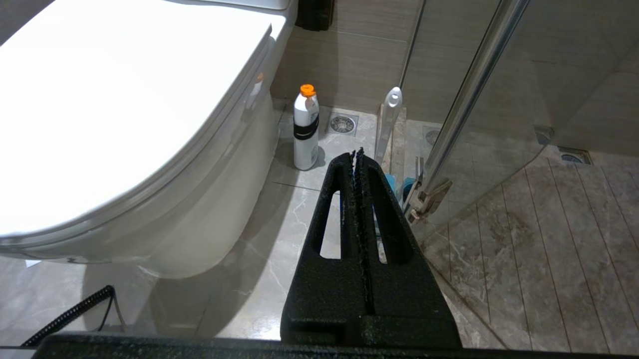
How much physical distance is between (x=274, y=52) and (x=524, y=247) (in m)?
0.748

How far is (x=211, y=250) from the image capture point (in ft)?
2.278

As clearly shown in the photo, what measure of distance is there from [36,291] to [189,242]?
1.330ft

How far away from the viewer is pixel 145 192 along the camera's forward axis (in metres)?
0.369

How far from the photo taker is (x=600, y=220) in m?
0.862

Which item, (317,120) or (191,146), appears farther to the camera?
(317,120)

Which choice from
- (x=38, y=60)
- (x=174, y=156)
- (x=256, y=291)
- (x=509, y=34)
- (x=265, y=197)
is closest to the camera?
(x=509, y=34)

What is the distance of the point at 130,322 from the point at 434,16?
981 millimetres

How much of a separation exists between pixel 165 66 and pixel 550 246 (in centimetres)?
93.5

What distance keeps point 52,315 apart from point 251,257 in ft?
1.392

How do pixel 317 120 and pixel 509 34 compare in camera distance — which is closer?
pixel 509 34

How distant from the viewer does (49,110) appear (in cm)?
41.7

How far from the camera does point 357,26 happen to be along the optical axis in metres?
0.889

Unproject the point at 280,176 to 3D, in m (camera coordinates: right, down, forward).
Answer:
(-0.117, -0.010, 0.922)

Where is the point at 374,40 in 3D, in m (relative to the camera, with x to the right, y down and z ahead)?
(0.147, -0.394, 0.912)

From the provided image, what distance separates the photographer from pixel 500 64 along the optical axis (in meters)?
0.311

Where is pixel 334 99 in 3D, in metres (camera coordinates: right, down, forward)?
(0.042, -0.272, 1.106)

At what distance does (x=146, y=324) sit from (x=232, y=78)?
539mm

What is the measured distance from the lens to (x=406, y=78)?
3.107ft

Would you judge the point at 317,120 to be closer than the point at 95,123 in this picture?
No

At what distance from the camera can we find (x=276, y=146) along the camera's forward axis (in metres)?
0.994

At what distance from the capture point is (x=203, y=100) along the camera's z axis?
0.439m

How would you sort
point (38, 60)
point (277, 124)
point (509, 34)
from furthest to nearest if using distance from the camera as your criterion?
point (277, 124) > point (38, 60) > point (509, 34)
